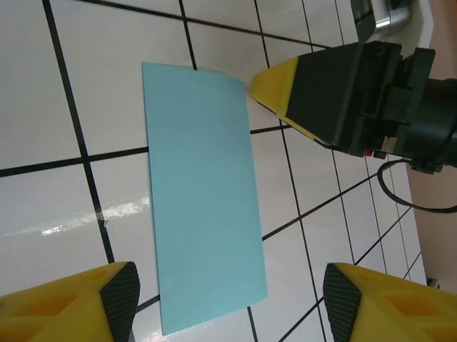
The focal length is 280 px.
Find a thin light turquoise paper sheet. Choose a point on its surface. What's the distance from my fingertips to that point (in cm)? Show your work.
Where the fingertips would meet: at (231, 275), depth: about 9.4 cm
Thin light turquoise paper sheet: at (205, 206), depth: about 22.4 cm
Forward = object depth - fingertip depth = 22.4 - 9.4 = 13.0 cm
Right of the fingertips: about -1.9 cm
Down from the fingertips: about -0.7 cm
Distance = sqrt(forward^2 + right^2 + down^2) = sqrt(13.0^2 + (-1.9)^2 + (-0.7)^2) = 13.2 cm
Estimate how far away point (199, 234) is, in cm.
21.7
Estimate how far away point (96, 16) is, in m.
0.181
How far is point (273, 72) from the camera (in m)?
0.185
